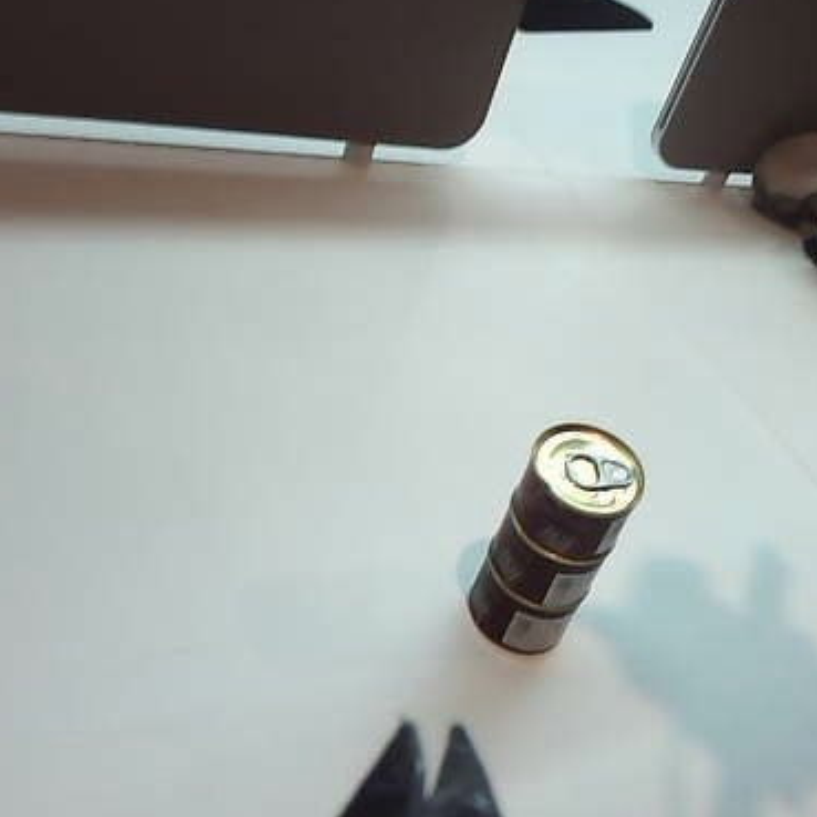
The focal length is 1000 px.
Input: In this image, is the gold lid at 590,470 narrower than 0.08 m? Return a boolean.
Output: True
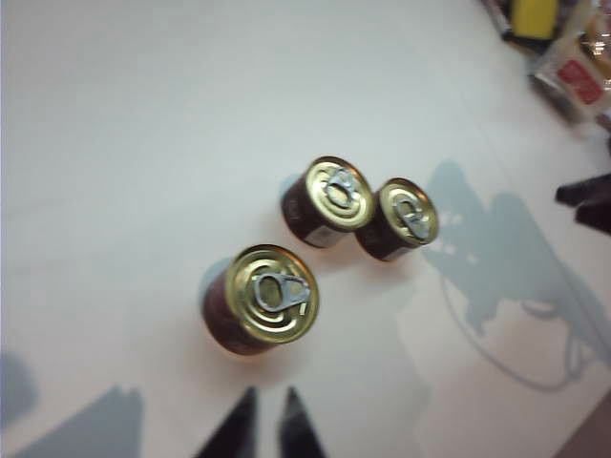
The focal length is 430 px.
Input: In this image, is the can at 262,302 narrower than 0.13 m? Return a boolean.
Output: True
